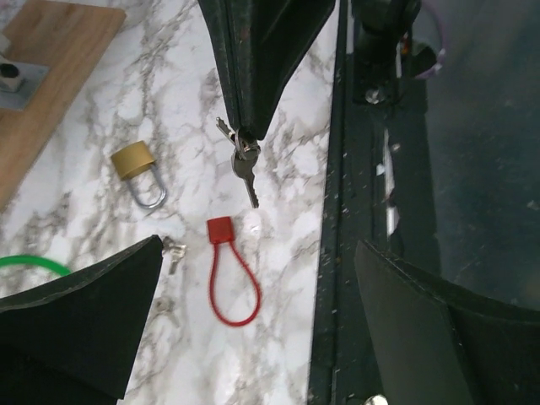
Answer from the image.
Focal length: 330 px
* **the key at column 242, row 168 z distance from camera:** 146 millimeters
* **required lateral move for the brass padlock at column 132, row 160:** left
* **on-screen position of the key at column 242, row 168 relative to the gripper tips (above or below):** above
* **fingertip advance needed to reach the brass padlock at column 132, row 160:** 284 millimeters
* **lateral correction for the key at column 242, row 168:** 7 millimeters to the left
